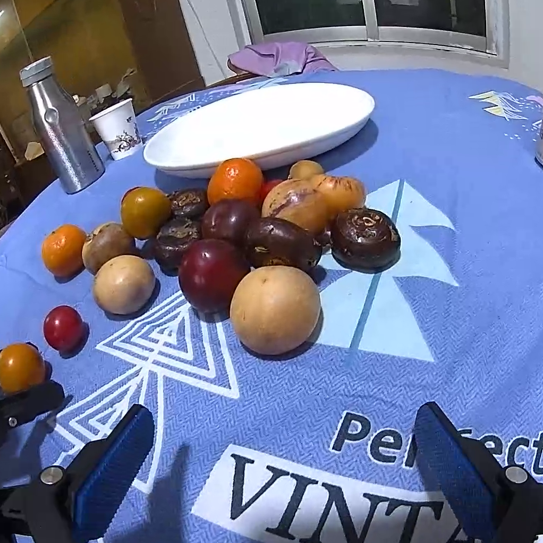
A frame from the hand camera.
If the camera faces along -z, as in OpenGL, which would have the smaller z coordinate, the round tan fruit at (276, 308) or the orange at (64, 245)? the orange
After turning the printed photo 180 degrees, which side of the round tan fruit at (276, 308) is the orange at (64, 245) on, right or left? right
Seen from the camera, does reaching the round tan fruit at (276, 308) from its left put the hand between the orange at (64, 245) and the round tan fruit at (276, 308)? yes
